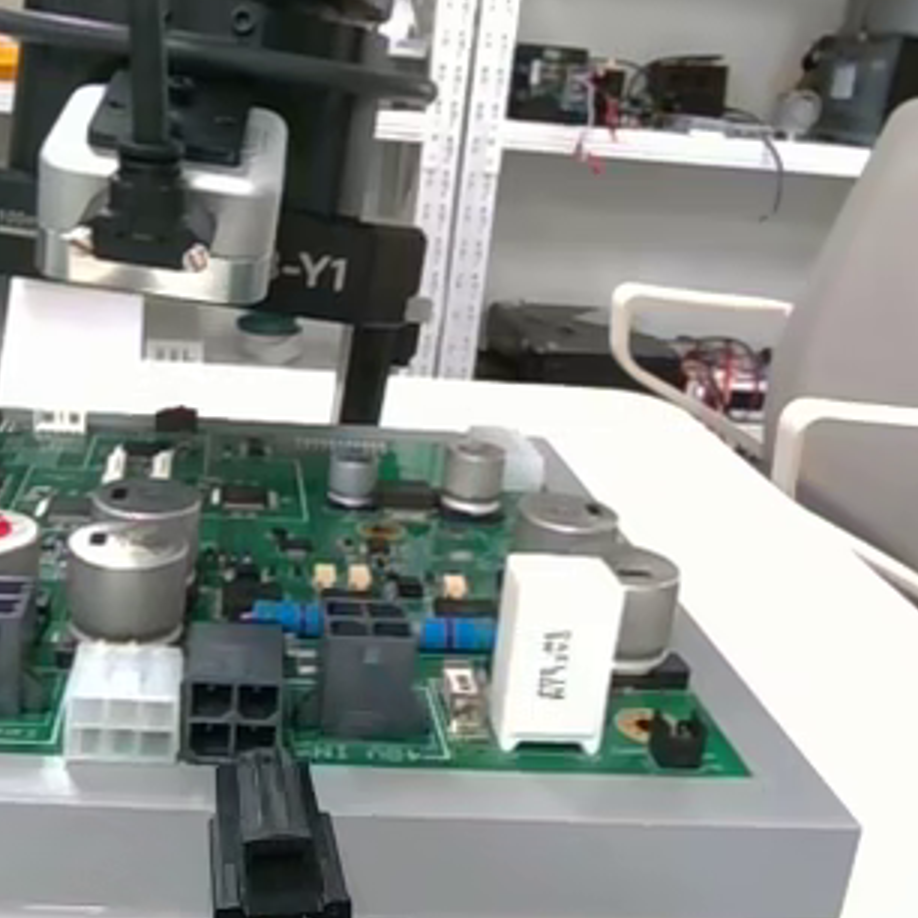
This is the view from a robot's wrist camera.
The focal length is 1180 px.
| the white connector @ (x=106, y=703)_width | 0.6 in |
